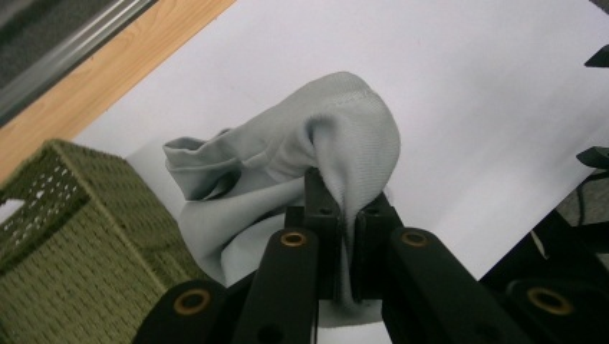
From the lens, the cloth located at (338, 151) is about 9.3 cm away.
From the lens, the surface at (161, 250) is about 32.5 cm away.
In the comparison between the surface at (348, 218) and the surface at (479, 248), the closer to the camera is the surface at (348, 218).
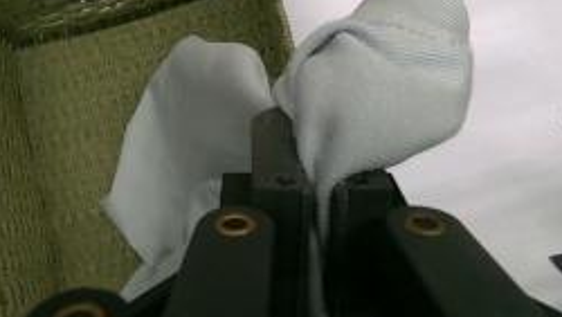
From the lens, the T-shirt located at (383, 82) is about 8.9 cm away.
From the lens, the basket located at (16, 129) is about 42.5 cm away.
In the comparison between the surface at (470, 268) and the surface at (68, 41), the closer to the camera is the surface at (470, 268).
